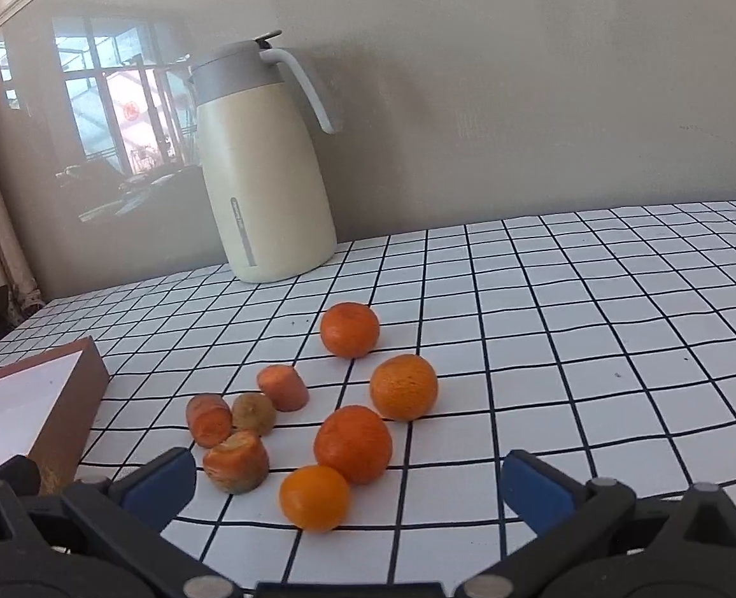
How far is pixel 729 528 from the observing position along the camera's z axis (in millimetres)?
60

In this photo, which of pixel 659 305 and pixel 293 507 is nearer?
pixel 293 507

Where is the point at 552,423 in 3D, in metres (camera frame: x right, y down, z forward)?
(0.100, 0.065, 0.237)

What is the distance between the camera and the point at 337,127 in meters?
0.478

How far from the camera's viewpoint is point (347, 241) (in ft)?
2.094

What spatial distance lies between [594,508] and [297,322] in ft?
1.193

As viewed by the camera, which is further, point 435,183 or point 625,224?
point 435,183

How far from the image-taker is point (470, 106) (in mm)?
545

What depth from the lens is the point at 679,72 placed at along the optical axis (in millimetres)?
471

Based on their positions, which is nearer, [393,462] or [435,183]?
[393,462]

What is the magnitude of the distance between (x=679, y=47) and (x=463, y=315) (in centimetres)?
48.8

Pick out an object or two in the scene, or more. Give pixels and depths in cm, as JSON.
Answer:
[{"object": "counter", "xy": [615, 316], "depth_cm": 32.0}]

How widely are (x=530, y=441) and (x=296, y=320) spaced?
0.252 metres

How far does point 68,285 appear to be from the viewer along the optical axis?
0.748m

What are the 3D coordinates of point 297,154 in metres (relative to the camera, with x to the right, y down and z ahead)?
(-0.076, -0.158, 0.498)

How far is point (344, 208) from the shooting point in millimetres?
622

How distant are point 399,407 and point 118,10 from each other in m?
0.687

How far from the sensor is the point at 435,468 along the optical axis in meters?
0.228
